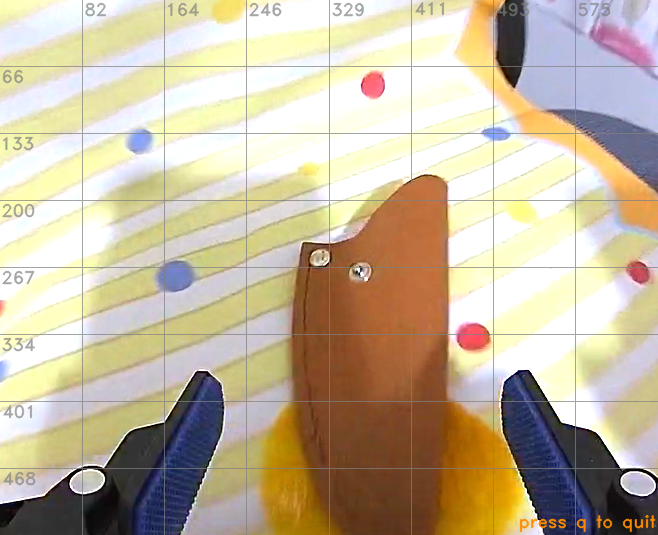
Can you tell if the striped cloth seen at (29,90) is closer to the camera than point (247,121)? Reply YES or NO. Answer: YES
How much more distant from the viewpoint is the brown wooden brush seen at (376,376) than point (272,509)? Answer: ~2.2cm
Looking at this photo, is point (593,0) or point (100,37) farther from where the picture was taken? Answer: point (593,0)
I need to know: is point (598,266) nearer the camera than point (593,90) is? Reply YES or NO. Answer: YES
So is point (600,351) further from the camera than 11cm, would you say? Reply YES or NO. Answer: YES
